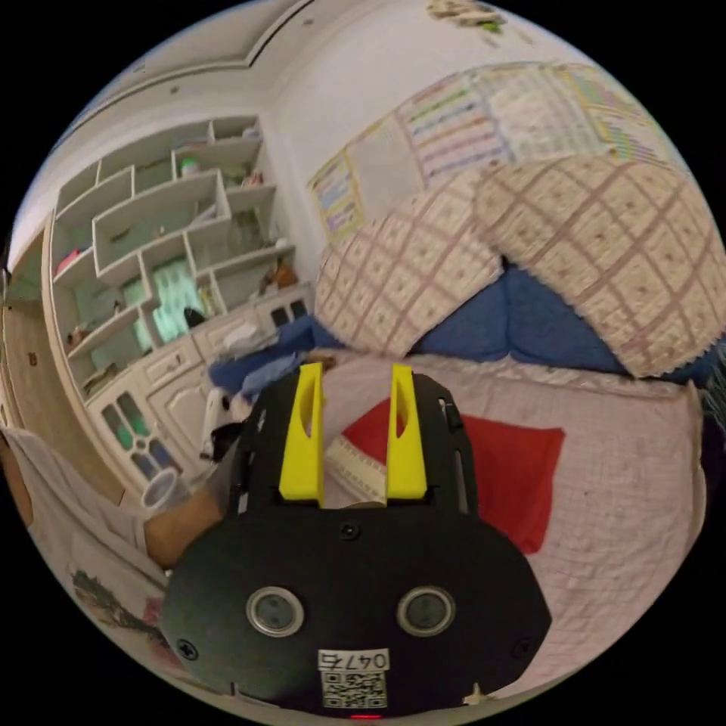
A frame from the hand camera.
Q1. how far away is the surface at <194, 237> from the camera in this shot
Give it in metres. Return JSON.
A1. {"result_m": 1.237}

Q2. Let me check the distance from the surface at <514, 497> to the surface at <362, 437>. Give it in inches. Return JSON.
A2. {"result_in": 14.1}

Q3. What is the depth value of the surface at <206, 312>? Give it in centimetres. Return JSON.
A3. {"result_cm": 147.0}

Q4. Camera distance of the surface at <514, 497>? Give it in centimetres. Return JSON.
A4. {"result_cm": 26.1}

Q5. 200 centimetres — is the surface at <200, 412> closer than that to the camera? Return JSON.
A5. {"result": true}

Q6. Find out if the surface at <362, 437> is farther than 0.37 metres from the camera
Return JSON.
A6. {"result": true}

